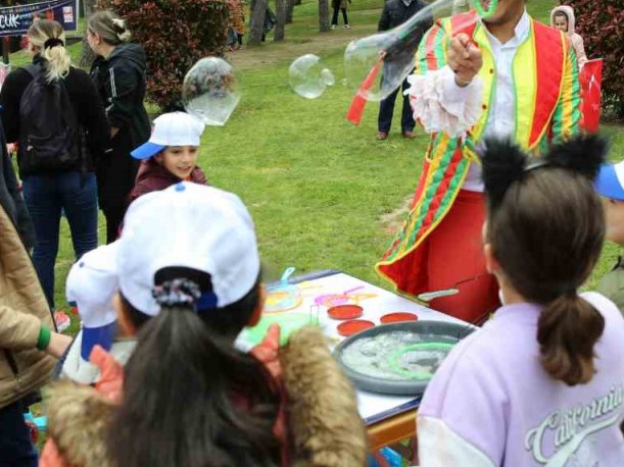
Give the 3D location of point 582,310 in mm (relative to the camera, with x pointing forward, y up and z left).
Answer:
(1636, -152, -536)

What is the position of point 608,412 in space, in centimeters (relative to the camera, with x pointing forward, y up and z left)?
(182, -39, -65)

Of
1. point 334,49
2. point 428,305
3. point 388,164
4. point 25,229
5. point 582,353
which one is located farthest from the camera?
point 334,49

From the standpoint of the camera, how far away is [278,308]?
3188 millimetres

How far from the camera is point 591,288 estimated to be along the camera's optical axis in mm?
5373

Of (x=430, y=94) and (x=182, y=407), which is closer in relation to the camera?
(x=182, y=407)

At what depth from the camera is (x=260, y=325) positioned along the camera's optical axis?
2972 millimetres

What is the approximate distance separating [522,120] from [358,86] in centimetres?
94

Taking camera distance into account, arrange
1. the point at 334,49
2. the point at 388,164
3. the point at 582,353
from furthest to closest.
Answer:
the point at 334,49, the point at 388,164, the point at 582,353

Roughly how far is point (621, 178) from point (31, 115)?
366 cm

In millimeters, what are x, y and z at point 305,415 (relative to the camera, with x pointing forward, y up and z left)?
(1508, -327, 10)

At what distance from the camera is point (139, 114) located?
590 cm

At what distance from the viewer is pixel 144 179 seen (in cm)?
468

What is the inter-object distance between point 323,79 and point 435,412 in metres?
3.12

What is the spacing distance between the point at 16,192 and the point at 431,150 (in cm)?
236

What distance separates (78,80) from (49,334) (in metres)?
2.63

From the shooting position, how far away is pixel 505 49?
3.31 meters

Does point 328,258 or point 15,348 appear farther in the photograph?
point 328,258

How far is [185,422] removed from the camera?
1.32 metres

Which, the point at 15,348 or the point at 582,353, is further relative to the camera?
the point at 15,348

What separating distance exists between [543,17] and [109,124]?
19179 millimetres

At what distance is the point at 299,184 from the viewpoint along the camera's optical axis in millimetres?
8672

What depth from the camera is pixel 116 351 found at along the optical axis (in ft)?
6.97
